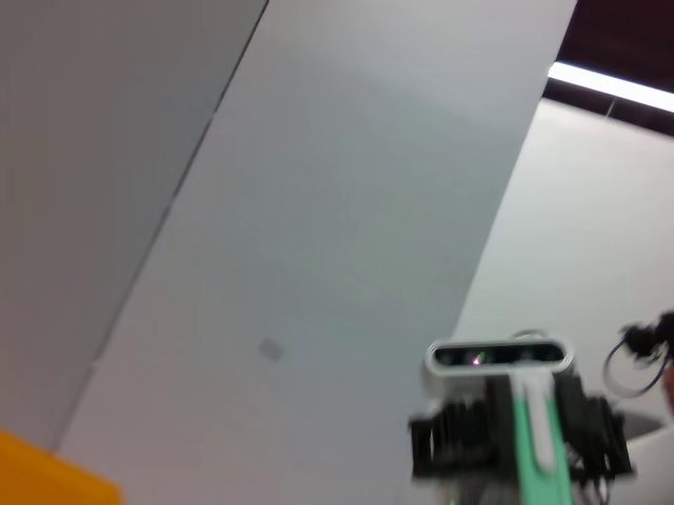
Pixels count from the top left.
Work out how much farther the point at (156, 429) lies from the camera than the point at (36, 130) does. [inches] Answer in JSON.

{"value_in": 8.5}

How do the point at (628, 56) and the point at (24, 34) compare, which is closer to the camera? Answer in JSON.

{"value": "point at (24, 34)"}

Is the point at (548, 298) further back in the scene than the point at (97, 40)? Answer in JSON.

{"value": true}

distance camera the point at (192, 81)
[inches] Answer in JSON.

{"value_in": 30.7}

Straight-line distance, the point at (548, 298) to the point at (628, 56)? [inches] Answer in JSON.

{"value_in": 52.4}

